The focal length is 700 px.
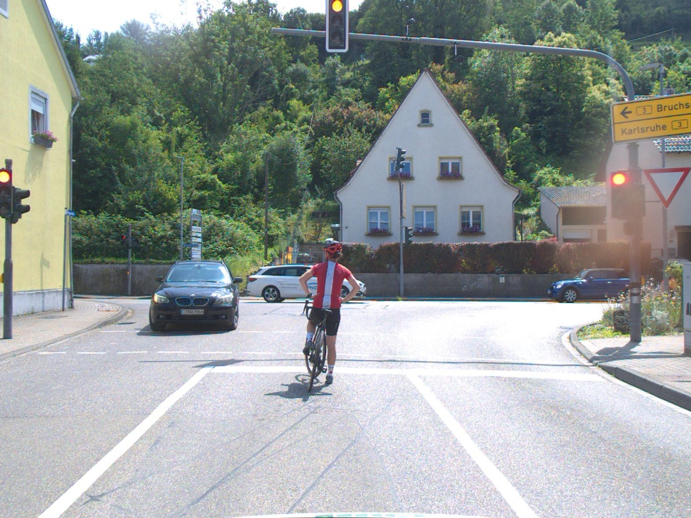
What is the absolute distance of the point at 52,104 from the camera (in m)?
19.6

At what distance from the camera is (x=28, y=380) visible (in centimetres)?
908

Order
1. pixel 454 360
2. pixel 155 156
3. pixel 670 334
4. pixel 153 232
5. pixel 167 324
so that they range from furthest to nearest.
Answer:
pixel 155 156 → pixel 153 232 → pixel 167 324 → pixel 670 334 → pixel 454 360

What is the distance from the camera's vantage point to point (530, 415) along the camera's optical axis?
6.94 metres

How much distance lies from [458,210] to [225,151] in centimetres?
2488

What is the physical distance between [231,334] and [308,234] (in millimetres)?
43234

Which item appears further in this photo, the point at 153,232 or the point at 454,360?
the point at 153,232

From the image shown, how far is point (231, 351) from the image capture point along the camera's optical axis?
11433mm

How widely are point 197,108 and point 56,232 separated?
51478 millimetres

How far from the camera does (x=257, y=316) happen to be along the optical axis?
1832 cm

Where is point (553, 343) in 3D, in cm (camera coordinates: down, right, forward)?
(153, 394, 1332)

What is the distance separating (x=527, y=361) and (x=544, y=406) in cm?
320

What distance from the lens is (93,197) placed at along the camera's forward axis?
150 ft

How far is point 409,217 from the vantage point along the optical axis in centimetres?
3907

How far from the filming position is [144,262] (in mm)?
34968

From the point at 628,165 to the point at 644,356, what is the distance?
36207 mm

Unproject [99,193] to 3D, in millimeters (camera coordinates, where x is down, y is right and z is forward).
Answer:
(-4166, -16315, 45866)

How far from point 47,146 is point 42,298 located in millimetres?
3939

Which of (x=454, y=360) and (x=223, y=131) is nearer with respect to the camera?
(x=454, y=360)

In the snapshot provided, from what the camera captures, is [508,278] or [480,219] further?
[480,219]

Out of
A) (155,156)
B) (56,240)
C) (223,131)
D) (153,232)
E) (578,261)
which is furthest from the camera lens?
(223,131)

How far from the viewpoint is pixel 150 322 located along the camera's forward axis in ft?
55.7

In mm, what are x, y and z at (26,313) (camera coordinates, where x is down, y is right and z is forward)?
(1342, -8274, 17966)
